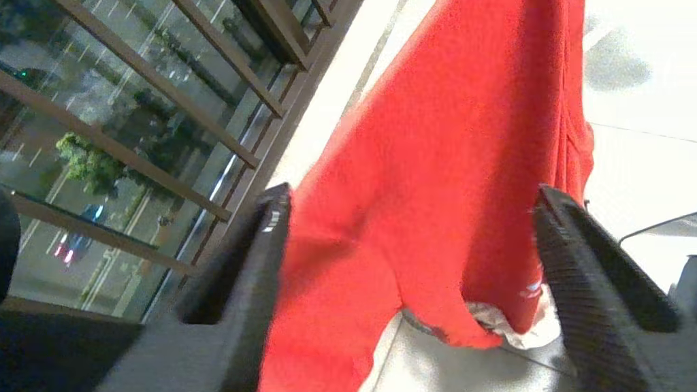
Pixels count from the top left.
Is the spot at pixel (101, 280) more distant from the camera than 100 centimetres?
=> No.
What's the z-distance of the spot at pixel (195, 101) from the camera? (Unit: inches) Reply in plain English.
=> The spot at pixel (195, 101) lies at roughly 32.9 inches from the camera.
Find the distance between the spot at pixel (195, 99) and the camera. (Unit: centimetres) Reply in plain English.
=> Looking through the camera, the spot at pixel (195, 99) is about 83.5 centimetres away.
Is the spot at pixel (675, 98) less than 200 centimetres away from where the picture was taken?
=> Yes.
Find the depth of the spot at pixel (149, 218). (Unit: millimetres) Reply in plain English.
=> The spot at pixel (149, 218) appears at a camera distance of 808 millimetres.
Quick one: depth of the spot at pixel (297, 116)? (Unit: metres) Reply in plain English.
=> In camera coordinates, the spot at pixel (297, 116) has a depth of 1.001 metres.
